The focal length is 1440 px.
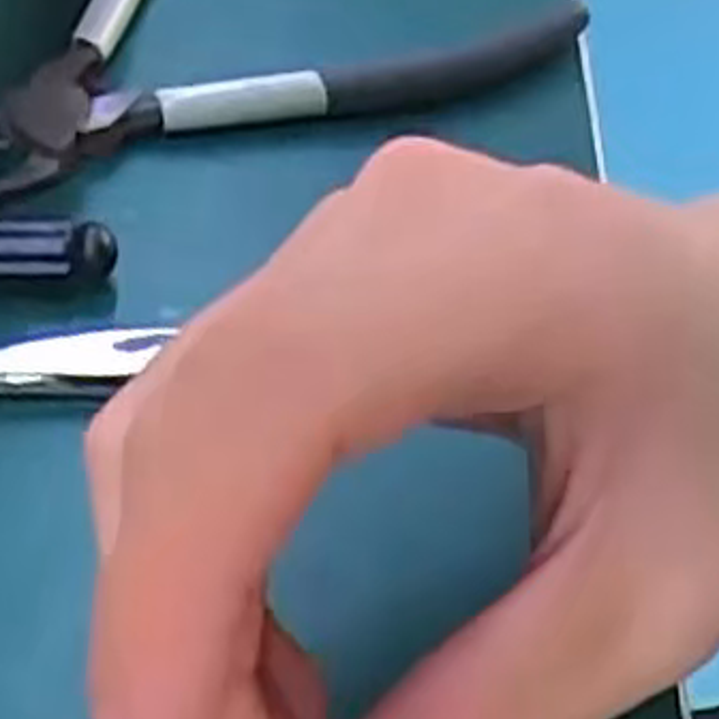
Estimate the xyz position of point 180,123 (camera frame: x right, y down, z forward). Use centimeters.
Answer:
(-4.0, -5.3, 31.5)

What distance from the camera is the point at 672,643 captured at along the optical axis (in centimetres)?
18.4

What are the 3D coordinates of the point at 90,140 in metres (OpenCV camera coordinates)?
(-0.059, -0.048, 0.308)

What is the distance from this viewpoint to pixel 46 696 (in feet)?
0.793

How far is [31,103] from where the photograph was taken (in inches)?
12.19

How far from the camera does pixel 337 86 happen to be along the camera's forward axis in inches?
12.62

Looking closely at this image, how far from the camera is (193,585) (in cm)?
13.6

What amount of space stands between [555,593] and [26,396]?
12.9cm

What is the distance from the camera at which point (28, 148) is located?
0.305 metres

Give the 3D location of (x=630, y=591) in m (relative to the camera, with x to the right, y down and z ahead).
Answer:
(0.032, 0.028, 0.180)

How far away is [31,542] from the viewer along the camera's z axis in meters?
0.256

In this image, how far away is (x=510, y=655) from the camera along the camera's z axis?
0.576 feet

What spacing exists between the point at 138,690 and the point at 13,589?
4.77 inches

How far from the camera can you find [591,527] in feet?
0.577

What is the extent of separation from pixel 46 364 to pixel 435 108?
0.386ft
